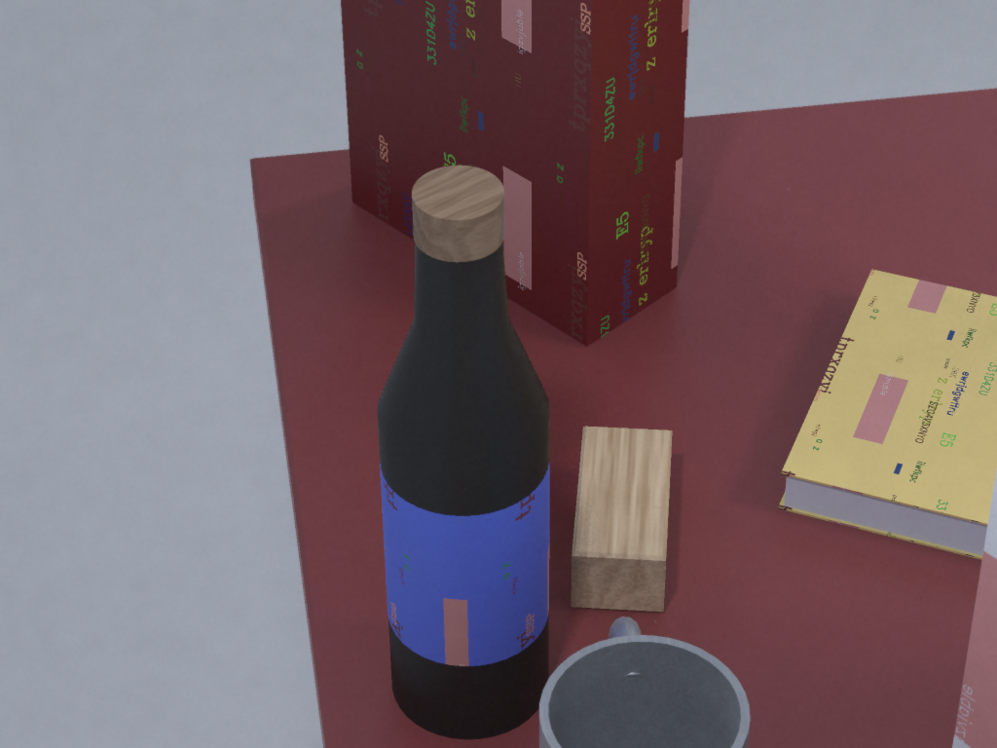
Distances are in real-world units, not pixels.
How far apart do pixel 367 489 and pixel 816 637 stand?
0.649ft

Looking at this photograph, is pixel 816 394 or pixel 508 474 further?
pixel 816 394

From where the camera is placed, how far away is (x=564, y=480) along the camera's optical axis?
1.058 metres

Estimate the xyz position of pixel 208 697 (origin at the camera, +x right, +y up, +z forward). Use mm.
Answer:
(-230, -258, 2021)

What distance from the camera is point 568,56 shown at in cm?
103.5

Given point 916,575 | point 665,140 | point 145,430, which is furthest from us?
point 145,430

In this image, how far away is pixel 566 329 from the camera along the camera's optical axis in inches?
44.40

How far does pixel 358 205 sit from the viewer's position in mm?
1203

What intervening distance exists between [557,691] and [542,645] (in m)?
0.102

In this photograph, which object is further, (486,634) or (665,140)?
(665,140)

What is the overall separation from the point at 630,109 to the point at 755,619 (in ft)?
0.727

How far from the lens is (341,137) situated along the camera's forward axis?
2608 mm

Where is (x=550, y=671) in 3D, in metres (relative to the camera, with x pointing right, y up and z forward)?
(0.020, -0.114, 0.975)

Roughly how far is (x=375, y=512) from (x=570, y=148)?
172 millimetres

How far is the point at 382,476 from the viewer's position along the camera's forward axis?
2.929ft

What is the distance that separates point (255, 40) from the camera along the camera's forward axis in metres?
2.749

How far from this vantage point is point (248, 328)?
237.4 centimetres
